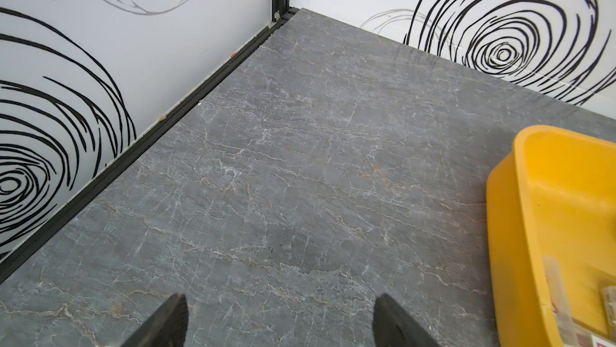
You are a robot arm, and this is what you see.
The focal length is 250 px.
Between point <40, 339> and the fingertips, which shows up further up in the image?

the fingertips

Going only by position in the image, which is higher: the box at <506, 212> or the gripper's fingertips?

the box at <506, 212>

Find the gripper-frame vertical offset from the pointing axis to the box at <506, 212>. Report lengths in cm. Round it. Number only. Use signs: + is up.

-6

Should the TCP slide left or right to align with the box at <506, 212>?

right

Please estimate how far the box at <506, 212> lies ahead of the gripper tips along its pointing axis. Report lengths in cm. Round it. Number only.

13

